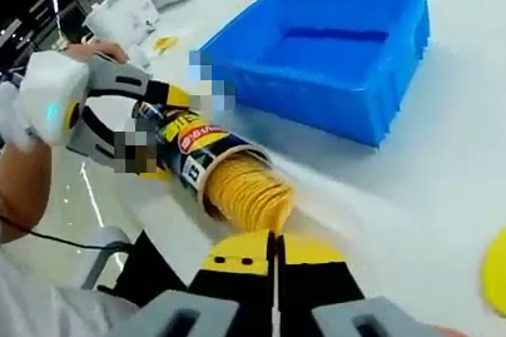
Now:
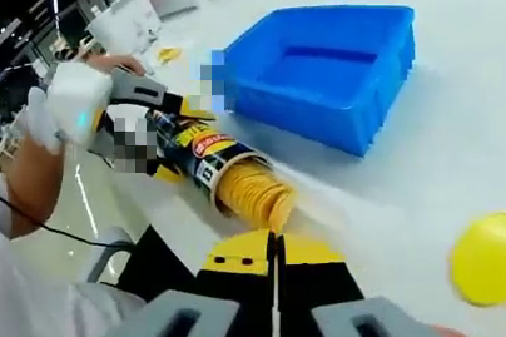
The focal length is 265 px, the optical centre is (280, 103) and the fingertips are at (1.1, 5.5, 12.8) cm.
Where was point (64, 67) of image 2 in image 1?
[38, 57]
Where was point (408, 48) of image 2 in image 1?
[423, 24]
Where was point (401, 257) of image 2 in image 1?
[422, 265]
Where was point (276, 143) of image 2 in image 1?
[275, 134]
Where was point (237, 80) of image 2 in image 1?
[234, 64]
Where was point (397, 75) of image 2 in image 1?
[412, 54]
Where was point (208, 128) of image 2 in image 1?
[198, 119]
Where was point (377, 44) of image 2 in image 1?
[388, 21]
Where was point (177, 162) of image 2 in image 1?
[164, 159]
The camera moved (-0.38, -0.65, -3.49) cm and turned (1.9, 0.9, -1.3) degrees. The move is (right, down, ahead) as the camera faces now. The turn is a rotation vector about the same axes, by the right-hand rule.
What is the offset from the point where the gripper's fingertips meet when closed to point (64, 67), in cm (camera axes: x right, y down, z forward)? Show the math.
Same point in image 1: (38, 57)
Lens distortion: too large to triangulate
Estimated depth ≈ 18.6 cm
Right of the camera ≈ -20.5 cm
Down from the camera ≈ -3.5 cm
From the fingertips = (right, down, depth) - fingertips = (-20.5, -3.5, 18.6) - (1.1, 5.5, 12.8) = (-21.6, -9.0, 5.8) cm
Between the fingers? no
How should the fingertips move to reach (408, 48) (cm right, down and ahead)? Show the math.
Same point in image 1: (423, 24)
Lens distortion: too large to triangulate
Estimated depth ≈ 27.0 cm
Right of the camera ≈ 14.5 cm
Down from the camera ≈ -6.3 cm
From the fingertips = (right, down, depth) - fingertips = (14.5, -6.3, 27.0) - (1.1, 5.5, 12.8) = (13.4, -11.8, 14.2) cm
Between the fingers? no
